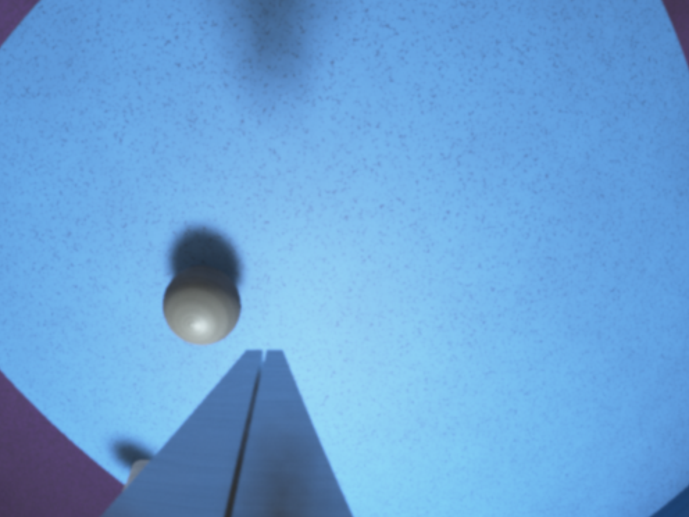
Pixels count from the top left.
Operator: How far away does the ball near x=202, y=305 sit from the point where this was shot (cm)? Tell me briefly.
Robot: The depth of the ball near x=202, y=305 is 17.6 centimeters.
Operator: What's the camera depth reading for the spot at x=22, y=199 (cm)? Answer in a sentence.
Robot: Seen from the camera, the spot at x=22, y=199 lies at a depth of 18.2 centimeters.
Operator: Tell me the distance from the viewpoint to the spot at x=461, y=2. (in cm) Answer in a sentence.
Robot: The spot at x=461, y=2 lies at roughly 17.2 centimeters from the camera.
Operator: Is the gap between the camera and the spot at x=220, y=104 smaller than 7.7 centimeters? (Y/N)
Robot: N
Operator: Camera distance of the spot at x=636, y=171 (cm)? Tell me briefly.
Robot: The spot at x=636, y=171 sits 21.4 centimeters from the camera.
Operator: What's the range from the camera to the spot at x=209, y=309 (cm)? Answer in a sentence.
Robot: The distance between the camera and the spot at x=209, y=309 comes out to 17.7 centimeters.
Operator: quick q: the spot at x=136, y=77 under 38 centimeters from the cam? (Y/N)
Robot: Y
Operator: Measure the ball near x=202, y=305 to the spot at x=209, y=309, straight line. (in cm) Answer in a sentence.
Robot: Measured point to point, the ball near x=202, y=305 and the spot at x=209, y=309 are 0.4 centimeters apart.
